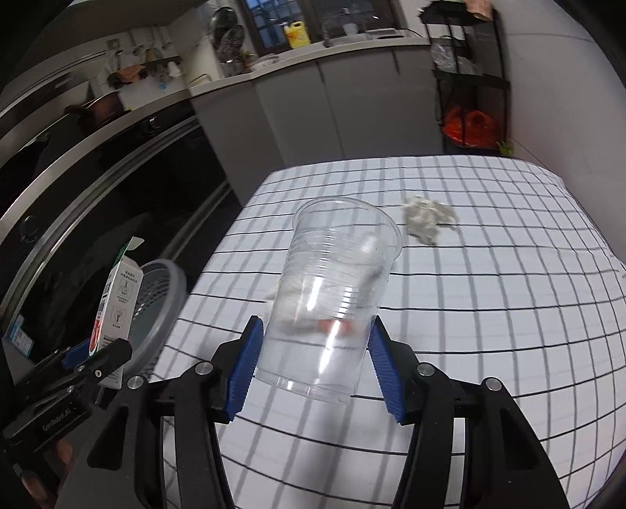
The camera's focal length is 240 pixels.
The spot at pixel (179, 311): less than 600 mm from camera?
Answer: Yes.
How far does the spot at pixel (442, 341) lie from the point of view of this shot in mm?
Answer: About 196 mm.
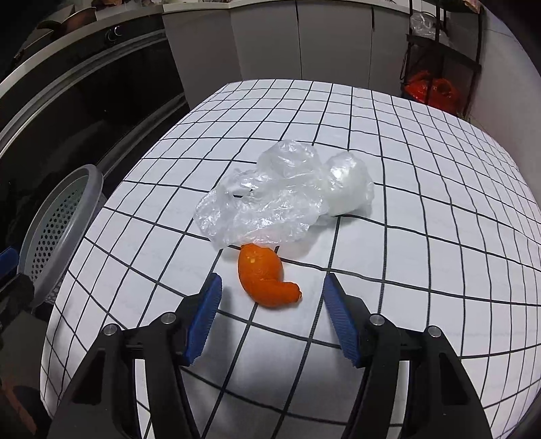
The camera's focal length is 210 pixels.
The orange peel at (264, 280): less than 220 mm from camera?
Answer: Yes.
How far does the white checked tablecloth at (423, 169) lie from the point of view of this shot in mm?
Answer: About 178 mm.
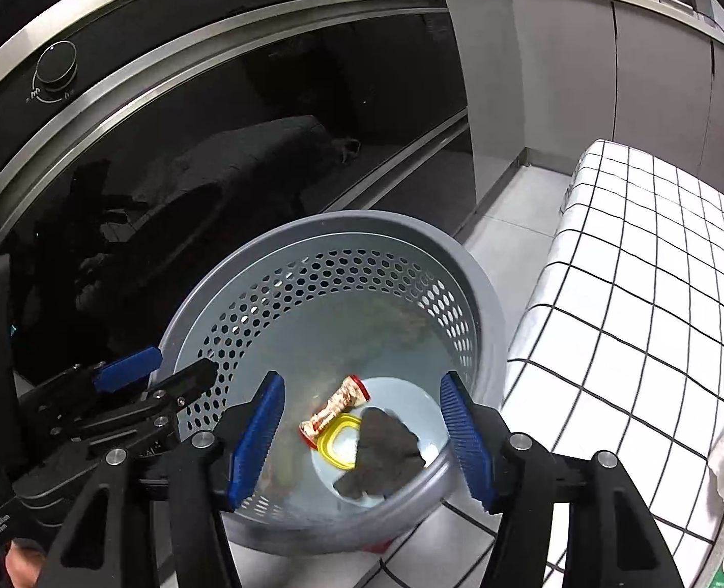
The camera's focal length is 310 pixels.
The spot at pixel (324, 544): less than 200 mm from camera?
Answer: Yes.
How far does the spot at pixel (342, 246) lie from the point of view of this shot in mm?
Answer: About 291 mm.
